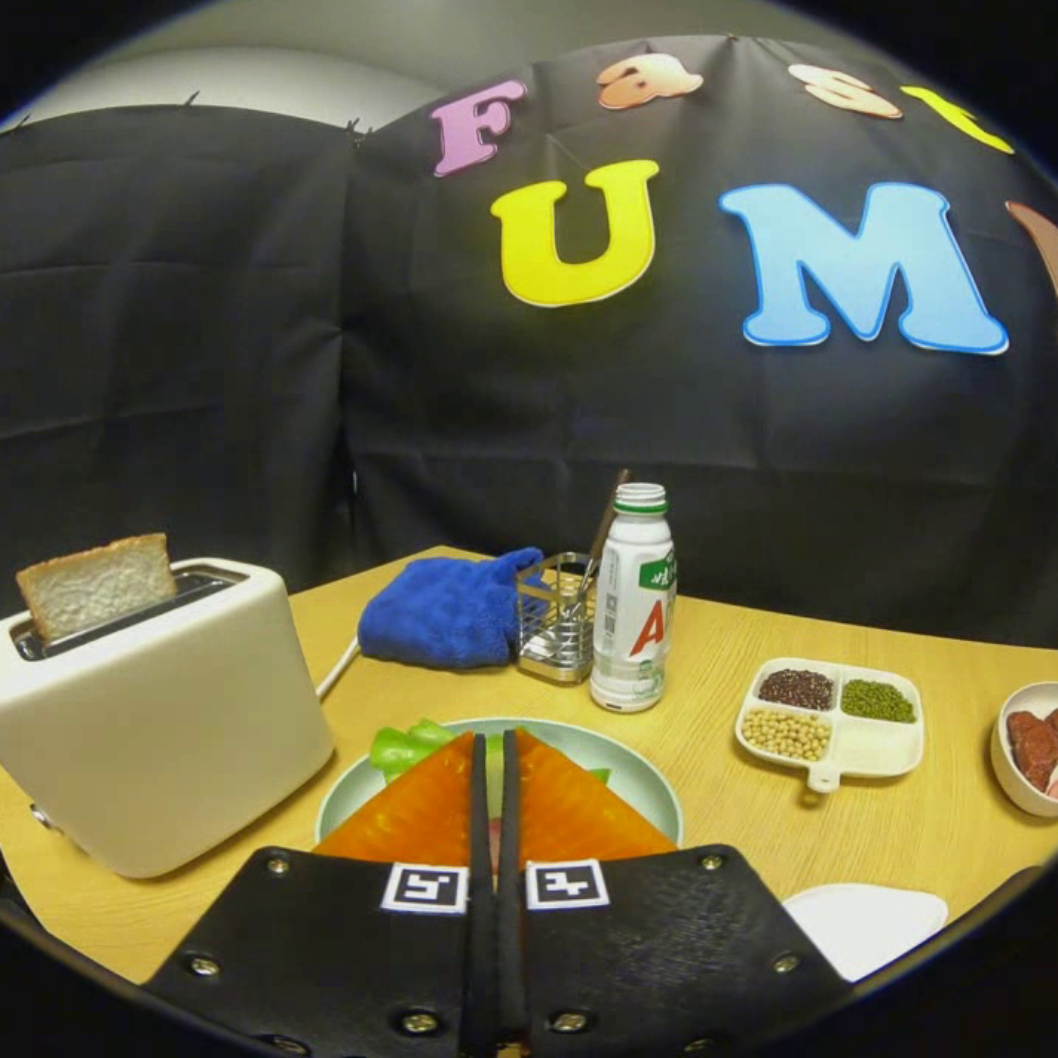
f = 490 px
- To centre the white toaster, which direction would be counterproductive to pan, right or left?
- right
- Which side of the white bottle located at x=635, y=600, left or right in the image, would need padding to protect it from a sideways knock against the white toaster?
- left
